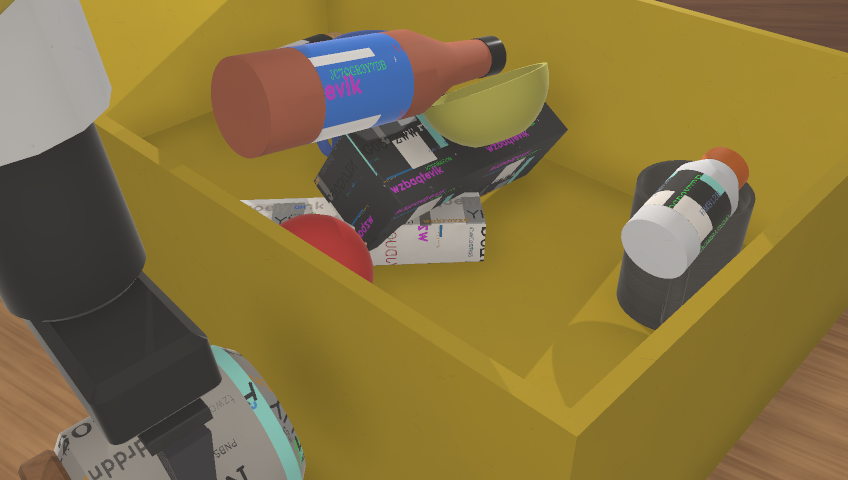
In this image, the depth of the bottle at [339, 86] is roughly 0.490 m.
In this image, the depth of the bowl at [491, 107] is roughly 0.553 m.
In this image, the depth of the box at [421, 170] is roughly 0.587 m.
In this image, the depth of the spot at [346, 219] is roughly 0.609 m.
In this image, the depth of the spot at [401, 107] is roughly 0.537 m.
In this image, the depth of the spot at [386, 140] is roughly 0.587 m.
